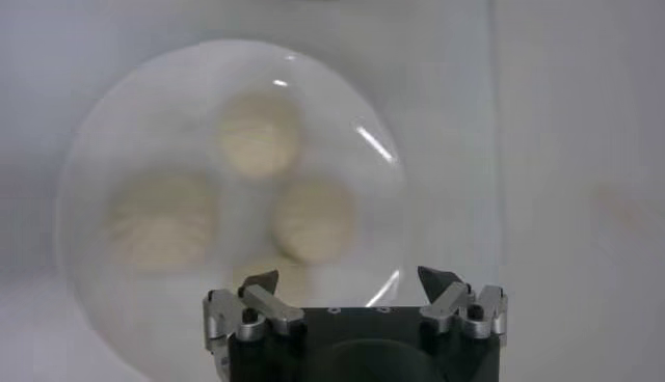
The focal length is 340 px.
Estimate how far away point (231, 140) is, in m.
0.311
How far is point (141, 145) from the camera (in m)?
0.273
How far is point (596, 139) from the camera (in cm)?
47.9
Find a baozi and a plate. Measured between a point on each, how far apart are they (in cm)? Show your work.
Baozi: pixel (313, 219), depth ~ 34.0 cm
Plate: pixel (125, 125), depth ~ 26.4 cm
Offset in the image plane ~ 16.2 cm
Depth offset = 34.0 - 26.4 = 7.6 cm
Distance = sqrt(offset in the image plane**2 + depth offset**2) = sqrt(16.2**2 + 7.6**2) = 17.9 cm
